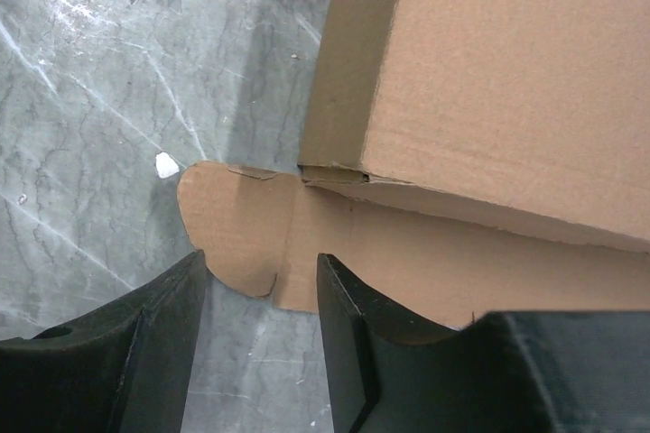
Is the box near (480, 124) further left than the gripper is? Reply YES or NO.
NO

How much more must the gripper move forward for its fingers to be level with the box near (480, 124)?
Around 0.012 metres to go.

